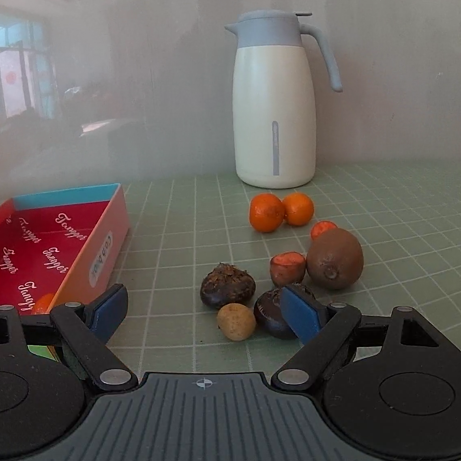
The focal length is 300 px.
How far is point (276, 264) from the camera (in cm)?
23.5
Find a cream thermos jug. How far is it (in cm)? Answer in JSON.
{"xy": [273, 96], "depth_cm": 38.0}
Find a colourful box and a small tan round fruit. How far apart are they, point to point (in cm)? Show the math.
Colourful box: pixel (52, 246), depth: about 33.6 cm
Small tan round fruit: pixel (235, 319), depth: about 19.1 cm
Gap across the image: about 20.7 cm
Depth gap = 33.6 - 19.1 = 14.5 cm
Distance = sqrt(gap across the image^2 + depth gap^2) = sqrt(20.7^2 + 14.5^2) = 25.3 cm
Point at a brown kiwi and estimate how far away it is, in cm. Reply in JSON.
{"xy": [334, 259], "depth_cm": 21.5}
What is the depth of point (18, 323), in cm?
7.6
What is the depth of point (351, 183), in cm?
42.7
